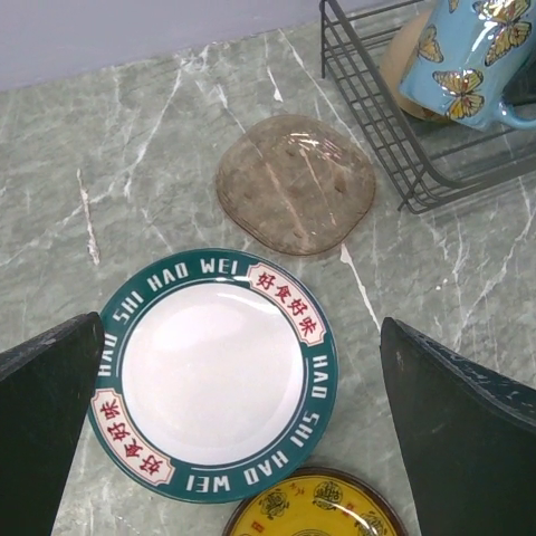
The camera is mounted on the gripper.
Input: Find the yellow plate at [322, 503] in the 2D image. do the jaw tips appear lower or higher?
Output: higher
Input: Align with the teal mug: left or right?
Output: right
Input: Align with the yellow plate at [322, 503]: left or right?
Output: right
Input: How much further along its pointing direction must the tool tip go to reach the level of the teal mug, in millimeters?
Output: 265
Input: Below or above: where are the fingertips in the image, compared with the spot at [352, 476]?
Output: above
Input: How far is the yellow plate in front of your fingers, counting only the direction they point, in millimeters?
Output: 17
